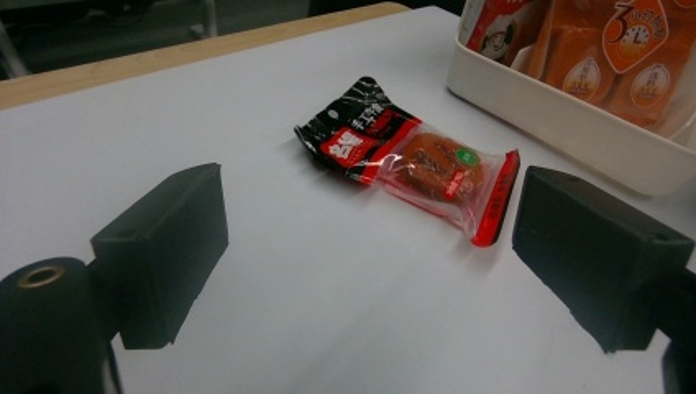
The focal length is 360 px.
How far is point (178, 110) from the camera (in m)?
0.277
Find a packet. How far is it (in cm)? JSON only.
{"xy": [366, 138], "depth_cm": 27.2}
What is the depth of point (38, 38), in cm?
151.7
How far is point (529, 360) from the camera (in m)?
0.183
